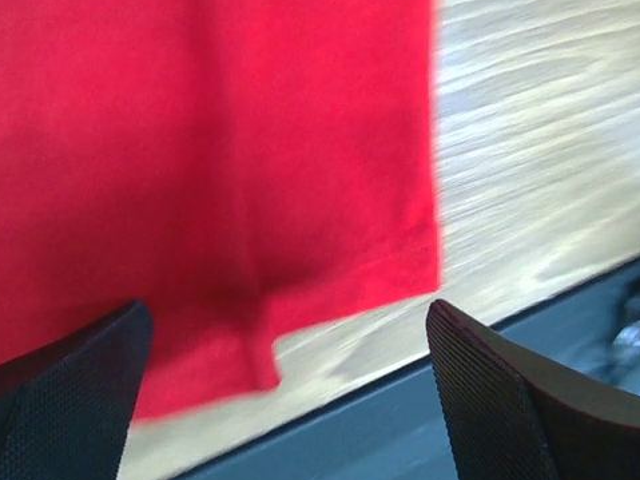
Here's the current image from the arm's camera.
depth reading for the shirt at (143, 122) (millimeters):
128
the spot at pixel (541, 100) to the shirt at (143, 122) dist (millimeters):
143
line length the spot at pixel (203, 218) to the spot at pixel (60, 346) (millimeters):
53
the spot at pixel (338, 360) observed depth (millimeters):
207
line length the spot at pixel (72, 409) to the spot at pixel (603, 308) (millimeters):
273
